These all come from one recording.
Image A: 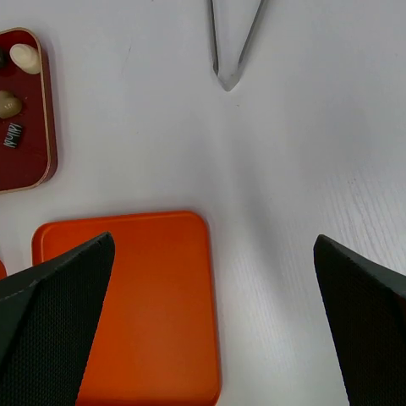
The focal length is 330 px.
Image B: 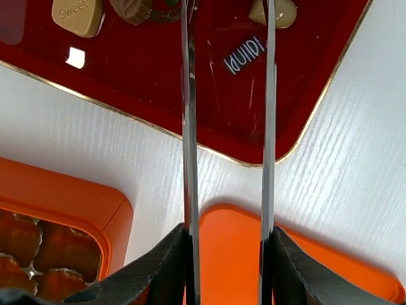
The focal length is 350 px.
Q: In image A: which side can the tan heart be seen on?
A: left
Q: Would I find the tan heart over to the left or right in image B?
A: right
